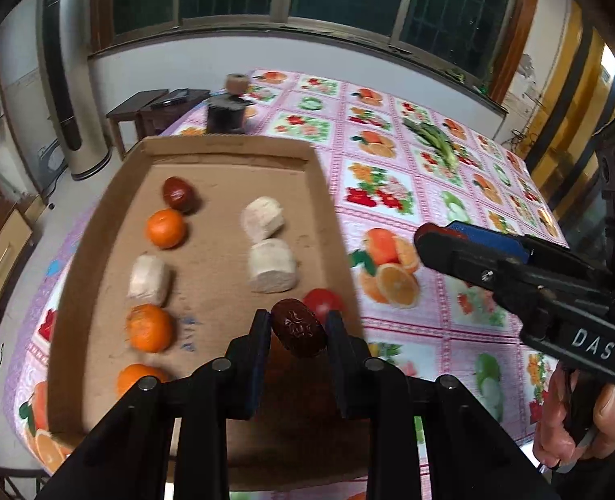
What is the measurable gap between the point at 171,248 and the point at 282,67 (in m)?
1.33

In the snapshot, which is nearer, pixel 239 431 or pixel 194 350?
pixel 239 431

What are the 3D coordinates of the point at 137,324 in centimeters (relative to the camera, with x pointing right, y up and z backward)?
(-10.4, -4.6, -12.2)

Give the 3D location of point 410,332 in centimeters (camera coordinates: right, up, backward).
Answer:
(8.8, -7.0, -19.3)

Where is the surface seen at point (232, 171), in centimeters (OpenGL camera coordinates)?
(-8.5, 9.0, -26.6)

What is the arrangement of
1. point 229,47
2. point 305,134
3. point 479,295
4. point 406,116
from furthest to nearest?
point 229,47
point 406,116
point 305,134
point 479,295

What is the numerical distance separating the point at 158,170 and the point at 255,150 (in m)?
0.12

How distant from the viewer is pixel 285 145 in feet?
0.87

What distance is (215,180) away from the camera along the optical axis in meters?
0.25

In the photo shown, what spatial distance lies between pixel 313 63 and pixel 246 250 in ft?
4.26

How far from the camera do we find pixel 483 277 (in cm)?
8.4

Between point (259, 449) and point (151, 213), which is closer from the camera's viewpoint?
point (259, 449)

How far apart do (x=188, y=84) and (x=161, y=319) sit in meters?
1.61

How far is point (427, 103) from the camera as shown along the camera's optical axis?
3.625 feet

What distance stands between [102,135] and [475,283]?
216.0 cm

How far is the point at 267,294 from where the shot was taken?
0.19 meters

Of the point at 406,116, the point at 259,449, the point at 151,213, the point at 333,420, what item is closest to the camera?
the point at 259,449

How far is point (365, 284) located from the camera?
21.5 centimetres

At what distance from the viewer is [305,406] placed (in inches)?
5.59

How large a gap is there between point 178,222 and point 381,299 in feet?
0.60

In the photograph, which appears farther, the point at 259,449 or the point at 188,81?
the point at 188,81

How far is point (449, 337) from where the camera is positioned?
0.19 meters

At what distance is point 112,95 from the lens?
1.13 m
